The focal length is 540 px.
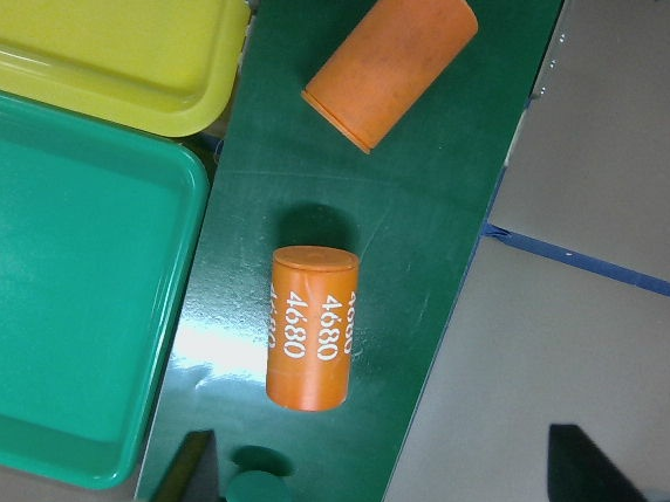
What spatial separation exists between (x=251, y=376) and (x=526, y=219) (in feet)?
0.691

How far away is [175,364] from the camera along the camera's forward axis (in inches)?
12.56

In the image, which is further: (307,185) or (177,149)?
(177,149)

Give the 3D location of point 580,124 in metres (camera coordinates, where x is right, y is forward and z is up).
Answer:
(0.163, 0.360, 0.084)

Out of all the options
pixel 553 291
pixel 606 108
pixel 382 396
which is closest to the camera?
pixel 382 396

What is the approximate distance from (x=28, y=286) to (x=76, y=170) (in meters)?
0.090

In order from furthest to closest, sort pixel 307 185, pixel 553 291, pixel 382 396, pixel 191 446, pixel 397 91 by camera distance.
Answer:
pixel 553 291, pixel 382 396, pixel 307 185, pixel 397 91, pixel 191 446

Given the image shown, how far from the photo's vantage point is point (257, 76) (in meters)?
0.284

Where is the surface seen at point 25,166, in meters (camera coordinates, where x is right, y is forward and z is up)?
(-0.205, 0.360, 0.056)

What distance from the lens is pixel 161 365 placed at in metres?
0.370

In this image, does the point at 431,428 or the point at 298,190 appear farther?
the point at 431,428

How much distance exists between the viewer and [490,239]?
0.375 metres

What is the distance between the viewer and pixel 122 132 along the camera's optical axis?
0.332 metres

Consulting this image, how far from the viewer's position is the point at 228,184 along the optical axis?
29.6cm

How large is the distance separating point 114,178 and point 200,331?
0.418 feet

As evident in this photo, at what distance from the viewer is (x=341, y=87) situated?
256 mm

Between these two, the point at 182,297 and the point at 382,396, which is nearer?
the point at 382,396

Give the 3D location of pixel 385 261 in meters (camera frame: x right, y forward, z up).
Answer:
(0.028, 0.305, -0.006)

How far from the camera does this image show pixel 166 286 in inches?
14.06

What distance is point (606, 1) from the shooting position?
13.55 inches

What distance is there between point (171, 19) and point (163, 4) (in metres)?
0.010

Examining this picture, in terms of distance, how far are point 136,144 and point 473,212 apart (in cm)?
20.6

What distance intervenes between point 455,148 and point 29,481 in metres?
0.394
